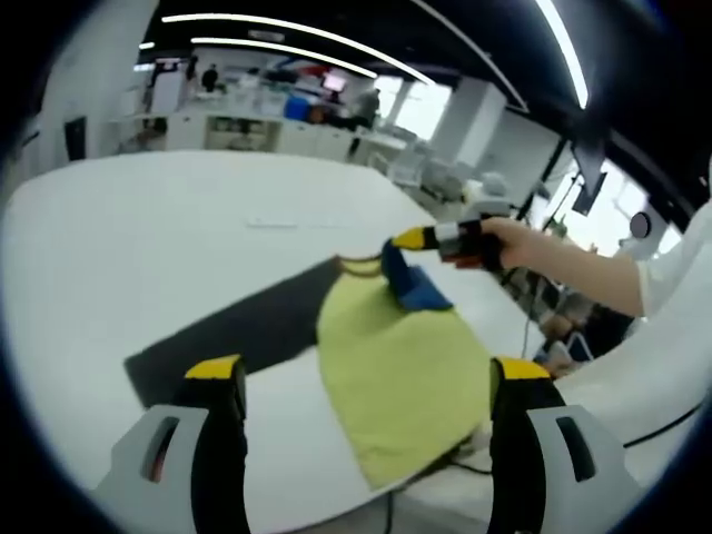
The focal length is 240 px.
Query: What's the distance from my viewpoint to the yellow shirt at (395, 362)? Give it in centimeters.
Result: 36.5 cm
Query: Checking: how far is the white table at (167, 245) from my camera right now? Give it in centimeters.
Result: 35.5 cm
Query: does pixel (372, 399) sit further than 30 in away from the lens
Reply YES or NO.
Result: NO
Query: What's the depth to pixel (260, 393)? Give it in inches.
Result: 9.8 in
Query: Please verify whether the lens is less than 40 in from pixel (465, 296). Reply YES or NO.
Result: YES
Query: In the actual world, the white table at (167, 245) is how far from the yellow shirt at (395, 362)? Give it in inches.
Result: 19.5 in
